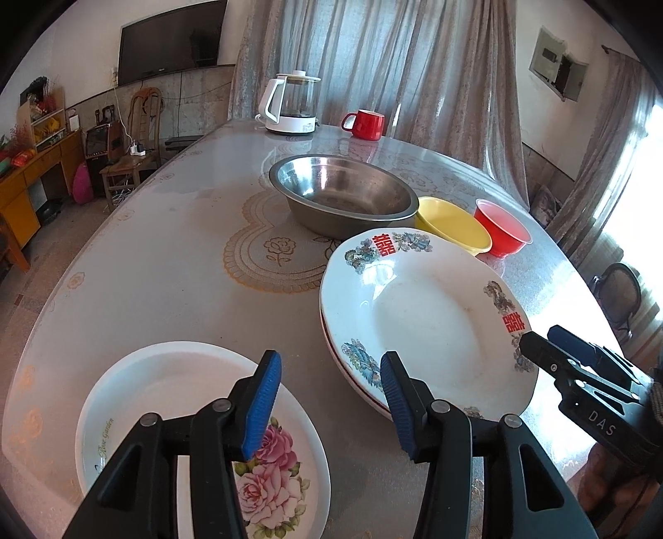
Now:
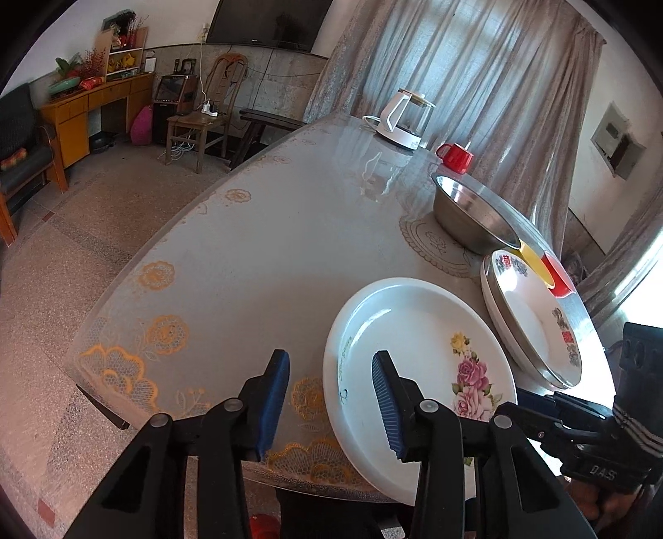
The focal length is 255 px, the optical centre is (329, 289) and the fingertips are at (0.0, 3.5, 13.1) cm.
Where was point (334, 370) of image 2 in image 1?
[80, 452]
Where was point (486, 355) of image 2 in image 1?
[285, 424]
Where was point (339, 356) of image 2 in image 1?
[93, 439]
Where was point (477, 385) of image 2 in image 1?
[280, 463]
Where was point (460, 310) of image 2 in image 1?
[224, 364]
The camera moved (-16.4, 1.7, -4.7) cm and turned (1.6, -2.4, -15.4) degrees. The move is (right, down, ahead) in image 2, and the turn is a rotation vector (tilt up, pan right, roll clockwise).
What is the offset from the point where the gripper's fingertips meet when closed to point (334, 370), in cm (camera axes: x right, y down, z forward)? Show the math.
Same point in image 1: (80, 452)
Lens distortion: too large to triangulate
Estimated depth ~ 11.7 cm
Right of the camera ~ 0.2 cm
Down from the camera ~ 3.9 cm
From the fingertips = (right, down, depth) - fingertips = (0.2, 3.9, 11.7) - (0.0, 3.5, 13.1) = (0.2, 0.4, -1.4) cm
Would closing now pinch that exact spot? yes
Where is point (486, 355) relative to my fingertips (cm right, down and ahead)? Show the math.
Same point in image 1: (285, 424)
Lens distortion: too large to triangulate
Estimated depth ~ 17.1 cm
Right of the camera ~ 12.6 cm
Down from the camera ~ 5.3 cm
From the fingertips = (right, down, depth) - fingertips = (12.6, 5.3, 17.1) - (0.0, 3.5, 13.1) = (12.6, 1.8, 4.0) cm
Would closing now pinch that exact spot? no
